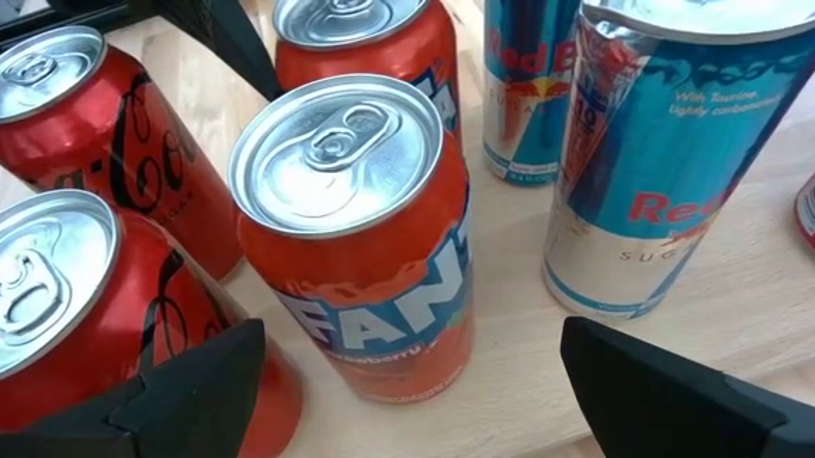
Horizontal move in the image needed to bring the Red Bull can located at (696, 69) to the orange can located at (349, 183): left.
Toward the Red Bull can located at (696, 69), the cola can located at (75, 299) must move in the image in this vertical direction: up.
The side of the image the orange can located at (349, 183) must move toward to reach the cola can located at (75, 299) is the left.
